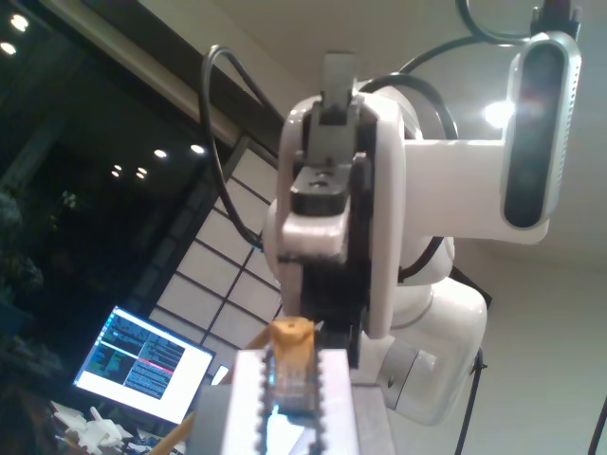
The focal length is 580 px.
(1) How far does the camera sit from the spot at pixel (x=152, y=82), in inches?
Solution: 159.9
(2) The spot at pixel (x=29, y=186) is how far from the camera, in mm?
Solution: 3795
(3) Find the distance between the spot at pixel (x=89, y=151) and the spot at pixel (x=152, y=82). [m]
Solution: 0.640
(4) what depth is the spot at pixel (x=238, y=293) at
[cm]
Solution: 468.4
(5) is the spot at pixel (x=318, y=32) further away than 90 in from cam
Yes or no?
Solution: yes
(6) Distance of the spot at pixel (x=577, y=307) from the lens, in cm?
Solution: 410.7
